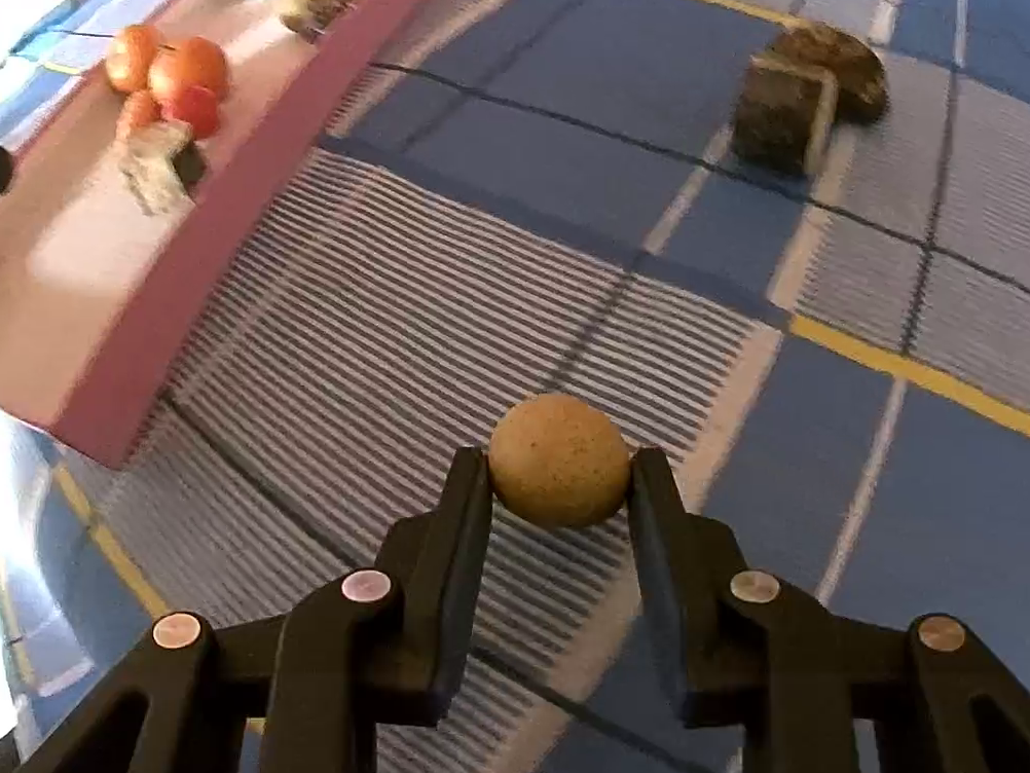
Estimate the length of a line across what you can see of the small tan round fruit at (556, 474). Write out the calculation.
Actual size ≈ 2.5 cm
Edges: (543, 527), (575, 397)
Apparent size = sqrt((575 - 543)^2 + (527 - 397)^2) = 134 px
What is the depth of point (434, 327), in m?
0.172
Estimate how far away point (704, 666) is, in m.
0.065
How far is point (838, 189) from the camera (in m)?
0.189
